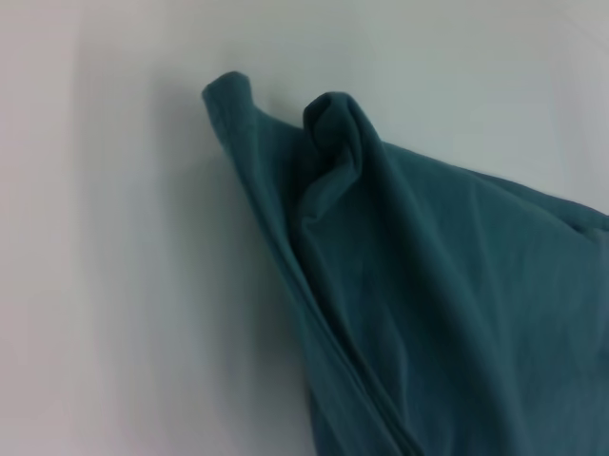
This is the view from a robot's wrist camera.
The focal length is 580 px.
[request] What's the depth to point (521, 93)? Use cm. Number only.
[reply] 43
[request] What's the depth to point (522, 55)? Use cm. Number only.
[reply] 44
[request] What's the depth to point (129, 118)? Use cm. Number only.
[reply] 24
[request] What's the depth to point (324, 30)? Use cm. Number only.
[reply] 31
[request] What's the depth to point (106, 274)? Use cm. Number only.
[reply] 22
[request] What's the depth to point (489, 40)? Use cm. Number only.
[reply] 42
